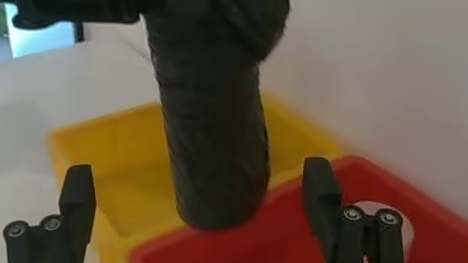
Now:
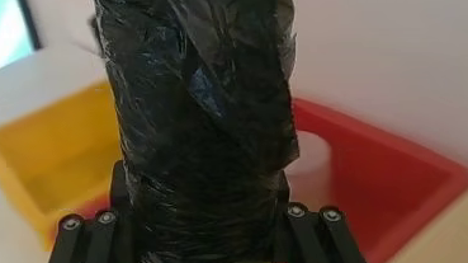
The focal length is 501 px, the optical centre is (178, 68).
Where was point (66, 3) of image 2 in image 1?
hidden
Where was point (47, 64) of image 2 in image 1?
[97, 58]
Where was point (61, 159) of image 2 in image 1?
[115, 167]
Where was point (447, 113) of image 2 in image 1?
out of view
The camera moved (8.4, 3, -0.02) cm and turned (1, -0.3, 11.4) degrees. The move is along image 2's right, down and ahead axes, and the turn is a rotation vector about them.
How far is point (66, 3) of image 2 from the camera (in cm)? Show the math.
Same point in image 1: hidden, so can't triangulate
Depth ~ 82.6 cm
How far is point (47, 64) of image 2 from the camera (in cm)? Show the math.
Same point in image 1: (97, 58)
Lens distortion: small
Corrected for the turn = (97, 58) rotated by (-1, 0.3, -11.4) degrees = (100, 83)
Parallax in x = 100 - 47 = 53 px
Pixels from centre = 100 - 178 = -78 px
Depth = (focal length * move right - pixels from centre * move ahead) / parallax = (501 * 8.4 - (-78) * (-0.02)) / 53 = (4208.4 - 1.56) / 53 = 4206.84 / 53 = 79.4 cm
